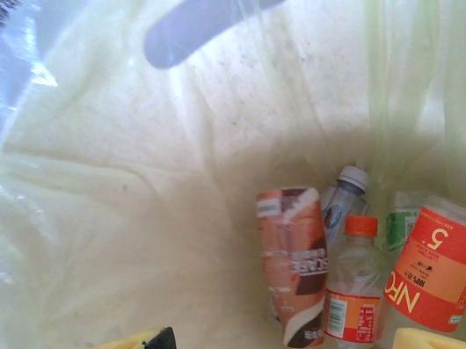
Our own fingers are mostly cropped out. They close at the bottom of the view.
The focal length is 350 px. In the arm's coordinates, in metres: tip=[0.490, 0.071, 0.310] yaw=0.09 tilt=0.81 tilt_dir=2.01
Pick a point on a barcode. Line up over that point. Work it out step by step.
Barcode: at (337, 314)
Going straight down, the gripper lands at: (368, 327)
Gap right in the picture ~ -0.025 m
Gap up in the picture ~ 0.011 m
Picture right, in the arm's axes = (cos(yaw), sin(yaw)) = (cos(0.09), sin(0.09)) = (0.996, 0.090)
Picture up, in the arm's axes = (-sin(yaw), cos(yaw)) = (-0.090, 0.996)
Move = gap right * picture right + gap up * picture up = -0.025 * (0.996, 0.090) + 0.011 * (-0.090, 0.996) = (-0.026, 0.009) m
New position = tip + move = (0.490, 0.071) + (-0.026, 0.009) = (0.464, 0.080) m
Distance to move = sqrt((-0.026)**2 + 0.009**2) = 0.028 m
Lined up before moving (within 0.02 m)? 0.028 >= 0.02, so no
